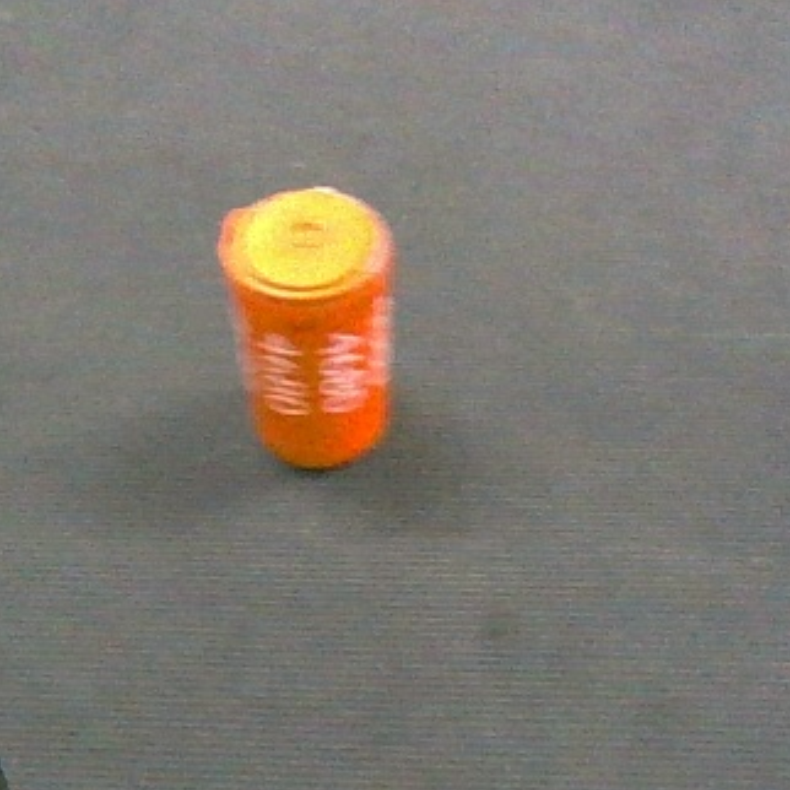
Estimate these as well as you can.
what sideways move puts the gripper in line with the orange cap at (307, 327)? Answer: left: 1.3 centimeters
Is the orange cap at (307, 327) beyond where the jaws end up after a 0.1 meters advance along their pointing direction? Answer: yes
